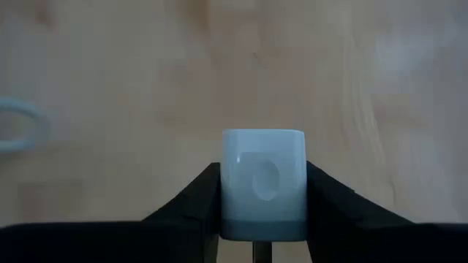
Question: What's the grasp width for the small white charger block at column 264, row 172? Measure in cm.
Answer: 2.9cm

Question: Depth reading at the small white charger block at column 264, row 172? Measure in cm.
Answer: 8.1cm

